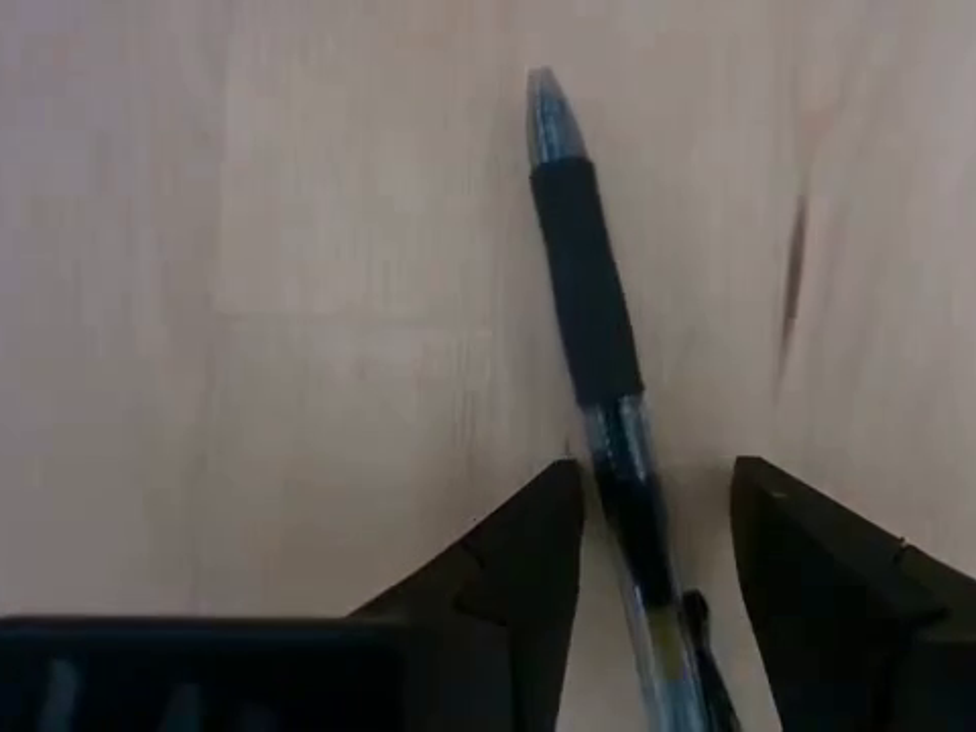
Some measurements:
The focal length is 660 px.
fingertip offset to the rubber grip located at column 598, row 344: 0.7 centimeters to the left; 2.4 centimeters up; 0.3 centimeters forward
